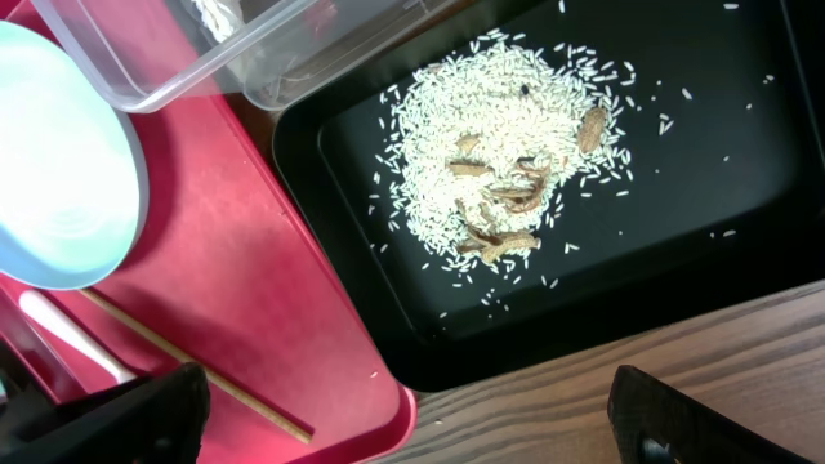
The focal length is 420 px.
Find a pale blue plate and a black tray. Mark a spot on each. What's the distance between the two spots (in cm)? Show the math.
Pale blue plate: pixel (72, 165), depth ≈ 29.6 cm
Black tray: pixel (651, 276), depth ≈ 24.6 cm
Difference in the image plane ≈ 39.1 cm
Depth difference = 29.6 − 24.6 = 5.0 cm
Distance = √(difference in the image plane² + depth difference²) = √(39.1² + 5.0²) = 39.4 cm
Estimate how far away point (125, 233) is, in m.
0.301
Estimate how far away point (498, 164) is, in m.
0.239
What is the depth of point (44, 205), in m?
0.310
